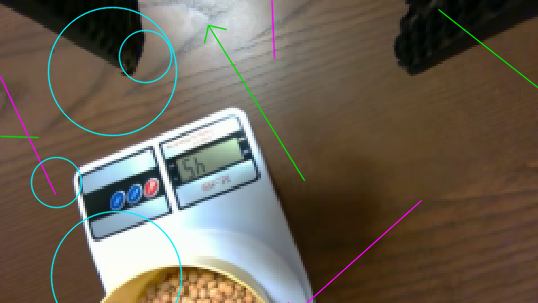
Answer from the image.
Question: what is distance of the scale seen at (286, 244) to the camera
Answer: 20.4 cm

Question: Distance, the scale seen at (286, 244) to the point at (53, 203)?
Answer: 20.7 cm

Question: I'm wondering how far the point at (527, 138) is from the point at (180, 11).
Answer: 30.7 cm

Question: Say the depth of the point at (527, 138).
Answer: 21.8 cm

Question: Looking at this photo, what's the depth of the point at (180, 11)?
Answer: 23.6 cm

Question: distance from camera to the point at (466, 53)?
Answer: 22.2 cm

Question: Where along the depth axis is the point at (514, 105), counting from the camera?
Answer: 21.9 cm

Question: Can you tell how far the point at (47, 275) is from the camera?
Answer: 23.6 cm

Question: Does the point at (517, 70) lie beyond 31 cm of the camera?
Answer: nope

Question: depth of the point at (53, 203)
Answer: 23.8 cm

